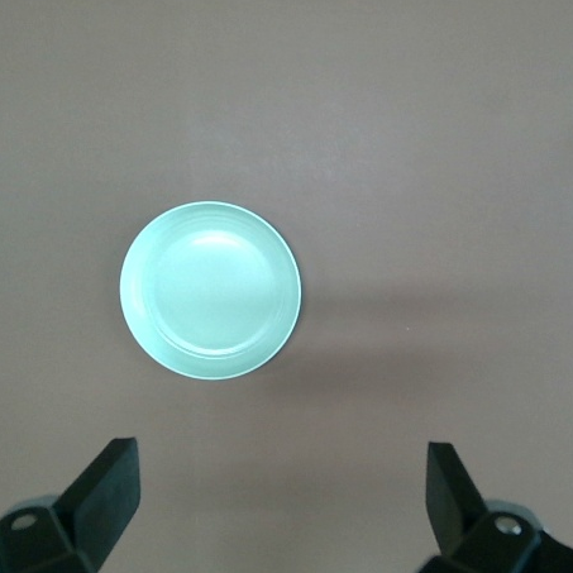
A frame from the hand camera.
Q: How far ahead of the fingertips, along the approach axis, is the blue plate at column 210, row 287, in centimetres? Roughly is fine. Number only.
A: 40
Q: how far left or right do the fingers have to go to be in line with the blue plate
Report lengths in centimetres. Roughly is fine.
A: left: 11
